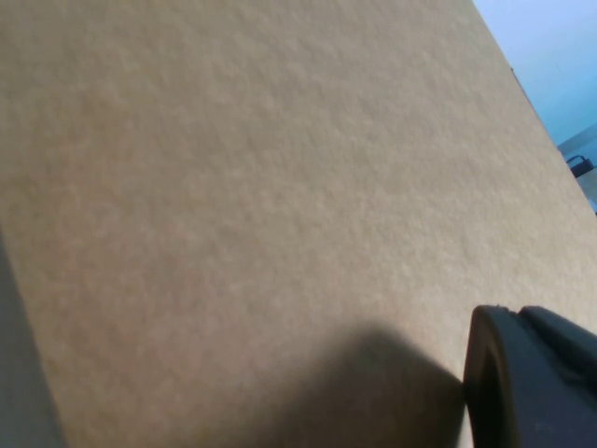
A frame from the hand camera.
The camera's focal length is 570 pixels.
* **larger camera distance the spot at (516, 270) or the spot at (270, 378):** the spot at (516, 270)
* **larger camera distance the spot at (429, 175) or the spot at (122, 427):** the spot at (429, 175)
* **larger camera distance the spot at (519, 291) or the spot at (339, 117):** the spot at (519, 291)
* **measured distance the spot at (339, 117) to the spot at (516, 270):** 76 mm
